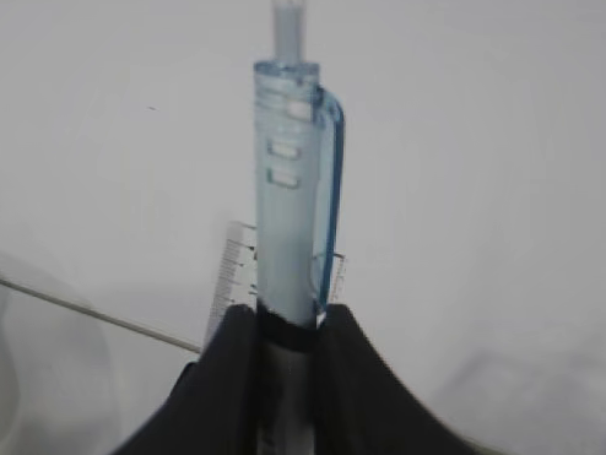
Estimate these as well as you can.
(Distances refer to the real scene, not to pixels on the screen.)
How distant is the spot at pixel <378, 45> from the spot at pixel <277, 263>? 42.7 cm.
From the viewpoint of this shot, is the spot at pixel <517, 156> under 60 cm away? Yes.
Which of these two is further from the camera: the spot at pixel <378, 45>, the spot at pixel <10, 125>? The spot at pixel <378, 45>.
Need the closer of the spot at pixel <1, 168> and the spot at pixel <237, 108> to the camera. The spot at pixel <1, 168>.
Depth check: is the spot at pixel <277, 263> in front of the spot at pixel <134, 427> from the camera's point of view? Yes.
